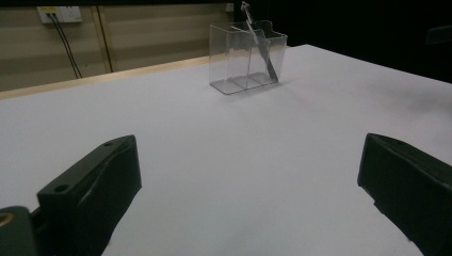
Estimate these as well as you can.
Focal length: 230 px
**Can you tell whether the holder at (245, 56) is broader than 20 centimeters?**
No.

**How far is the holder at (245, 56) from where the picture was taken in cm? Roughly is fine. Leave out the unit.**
36

